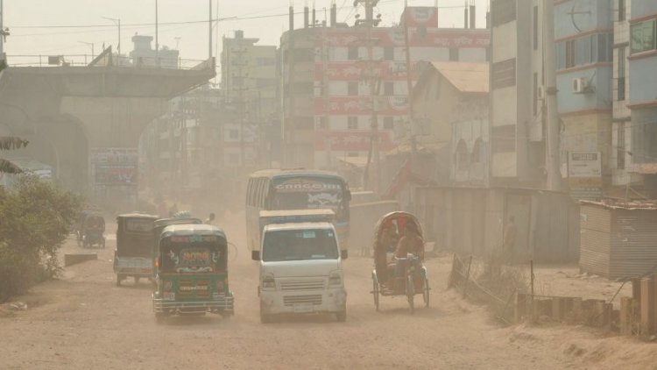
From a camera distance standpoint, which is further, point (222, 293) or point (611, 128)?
point (611, 128)

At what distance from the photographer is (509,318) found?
74.0ft

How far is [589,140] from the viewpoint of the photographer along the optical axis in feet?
164

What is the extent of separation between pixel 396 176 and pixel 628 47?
14.9 metres

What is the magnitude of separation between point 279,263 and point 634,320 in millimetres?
8777

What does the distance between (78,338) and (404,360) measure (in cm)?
697

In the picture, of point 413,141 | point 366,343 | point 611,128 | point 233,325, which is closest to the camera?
point 366,343

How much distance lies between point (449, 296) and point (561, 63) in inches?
1038

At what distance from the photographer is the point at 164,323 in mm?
25219

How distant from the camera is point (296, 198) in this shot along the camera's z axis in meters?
40.8

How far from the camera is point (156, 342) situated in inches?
838

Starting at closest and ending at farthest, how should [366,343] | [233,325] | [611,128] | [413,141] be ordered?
1. [366,343]
2. [233,325]
3. [611,128]
4. [413,141]

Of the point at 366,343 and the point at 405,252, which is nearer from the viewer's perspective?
the point at 366,343

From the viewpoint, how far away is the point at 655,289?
1786 cm

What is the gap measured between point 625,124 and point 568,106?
4.57 metres

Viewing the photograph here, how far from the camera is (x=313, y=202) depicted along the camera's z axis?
40562 millimetres

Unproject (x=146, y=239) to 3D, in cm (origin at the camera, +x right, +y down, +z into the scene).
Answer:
(-606, 183, 3766)

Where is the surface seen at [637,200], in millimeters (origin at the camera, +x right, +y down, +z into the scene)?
(9712, 482, 35531)

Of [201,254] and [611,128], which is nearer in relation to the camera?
[201,254]

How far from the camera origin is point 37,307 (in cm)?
3005

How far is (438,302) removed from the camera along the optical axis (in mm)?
28062

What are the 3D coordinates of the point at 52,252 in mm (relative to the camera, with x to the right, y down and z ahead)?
(-9266, 2276, 37875)

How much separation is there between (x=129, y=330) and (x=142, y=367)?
18.6 feet
